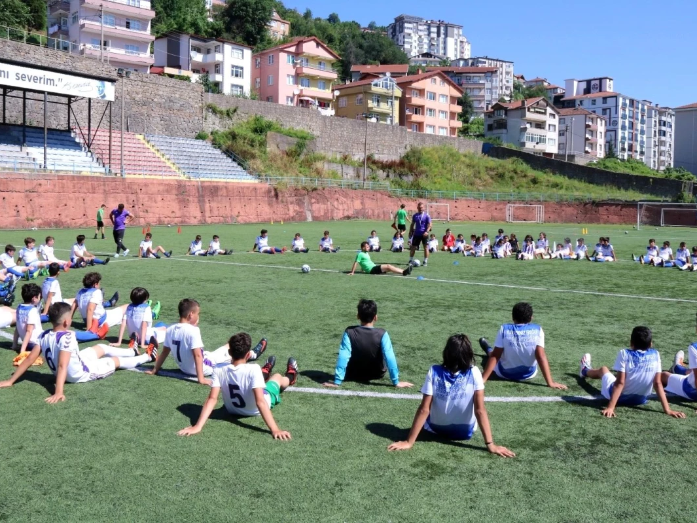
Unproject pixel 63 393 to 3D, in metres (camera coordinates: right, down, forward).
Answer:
(-3.03, 1.40, 6.99)

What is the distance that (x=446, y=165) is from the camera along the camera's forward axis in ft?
245

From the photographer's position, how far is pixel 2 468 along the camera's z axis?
5.05 metres

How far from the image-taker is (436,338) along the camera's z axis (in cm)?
977

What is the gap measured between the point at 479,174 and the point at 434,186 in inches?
371

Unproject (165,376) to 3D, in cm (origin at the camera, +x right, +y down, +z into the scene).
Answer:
(-217, 137, 777)

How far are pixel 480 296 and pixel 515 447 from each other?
864 centimetres

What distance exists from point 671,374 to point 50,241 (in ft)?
49.6

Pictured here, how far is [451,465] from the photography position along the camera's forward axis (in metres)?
5.17

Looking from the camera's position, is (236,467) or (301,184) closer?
(236,467)

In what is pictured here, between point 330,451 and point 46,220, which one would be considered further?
point 46,220

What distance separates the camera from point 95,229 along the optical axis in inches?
1329

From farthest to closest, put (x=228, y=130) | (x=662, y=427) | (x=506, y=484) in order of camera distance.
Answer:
(x=228, y=130)
(x=662, y=427)
(x=506, y=484)

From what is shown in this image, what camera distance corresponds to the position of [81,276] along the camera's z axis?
53.4 feet

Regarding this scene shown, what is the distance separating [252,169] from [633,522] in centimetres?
5040

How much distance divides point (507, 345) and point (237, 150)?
5009cm

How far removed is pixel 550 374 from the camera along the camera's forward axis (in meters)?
7.74

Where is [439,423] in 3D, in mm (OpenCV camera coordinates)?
(791, 1411, 5633)

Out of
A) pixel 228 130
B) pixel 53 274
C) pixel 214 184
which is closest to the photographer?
pixel 53 274

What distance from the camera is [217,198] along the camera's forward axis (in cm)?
4287

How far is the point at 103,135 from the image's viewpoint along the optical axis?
47.3 metres

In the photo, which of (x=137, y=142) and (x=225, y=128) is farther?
(x=225, y=128)

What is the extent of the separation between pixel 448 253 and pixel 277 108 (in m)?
44.0
